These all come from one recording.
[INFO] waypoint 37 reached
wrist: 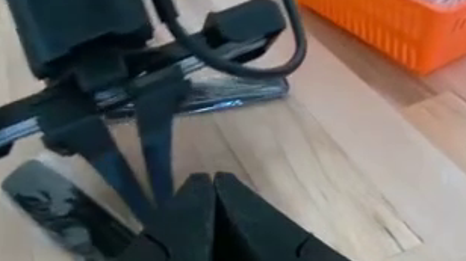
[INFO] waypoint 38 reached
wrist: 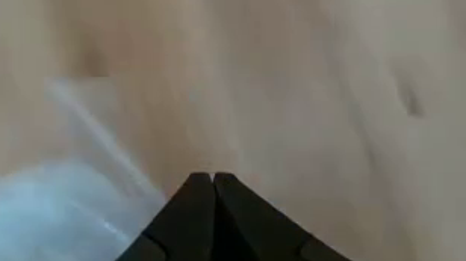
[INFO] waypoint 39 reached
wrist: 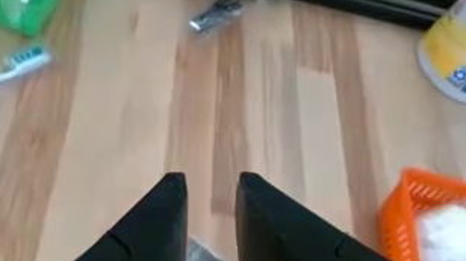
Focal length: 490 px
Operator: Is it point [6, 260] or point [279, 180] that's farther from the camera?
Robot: point [279, 180]
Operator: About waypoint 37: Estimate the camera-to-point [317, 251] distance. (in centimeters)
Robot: roughly 7.2cm
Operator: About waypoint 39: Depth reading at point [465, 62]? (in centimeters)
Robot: roughly 55.8cm
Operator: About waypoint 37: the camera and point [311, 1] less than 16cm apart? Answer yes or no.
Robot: no
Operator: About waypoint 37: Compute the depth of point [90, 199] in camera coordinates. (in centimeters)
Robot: roughly 26.3cm
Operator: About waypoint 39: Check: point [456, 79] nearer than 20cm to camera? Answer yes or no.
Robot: no
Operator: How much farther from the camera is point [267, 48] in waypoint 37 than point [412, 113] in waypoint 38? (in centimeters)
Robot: 10.3cm
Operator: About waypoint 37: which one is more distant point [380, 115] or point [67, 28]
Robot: point [380, 115]
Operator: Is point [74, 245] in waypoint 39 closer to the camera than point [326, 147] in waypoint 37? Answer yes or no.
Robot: no
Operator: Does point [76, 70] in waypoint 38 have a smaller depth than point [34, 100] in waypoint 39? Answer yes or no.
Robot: yes
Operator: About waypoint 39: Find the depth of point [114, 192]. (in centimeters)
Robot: roughly 39.5cm
